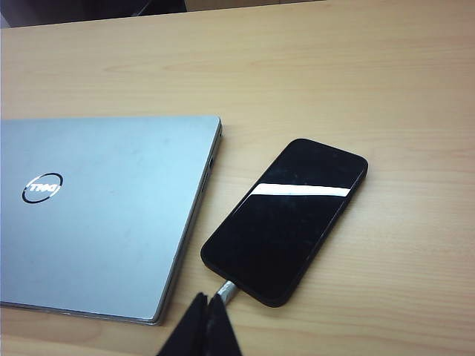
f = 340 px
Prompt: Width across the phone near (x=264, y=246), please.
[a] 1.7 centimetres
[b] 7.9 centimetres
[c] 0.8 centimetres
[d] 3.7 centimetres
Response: [b] 7.9 centimetres

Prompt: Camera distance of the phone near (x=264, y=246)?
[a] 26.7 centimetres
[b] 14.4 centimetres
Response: [a] 26.7 centimetres

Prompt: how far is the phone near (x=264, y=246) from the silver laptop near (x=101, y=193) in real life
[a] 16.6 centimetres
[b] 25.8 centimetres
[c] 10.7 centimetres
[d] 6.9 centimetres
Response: [a] 16.6 centimetres

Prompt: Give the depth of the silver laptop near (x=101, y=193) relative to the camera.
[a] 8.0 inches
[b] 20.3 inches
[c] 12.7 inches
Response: [c] 12.7 inches

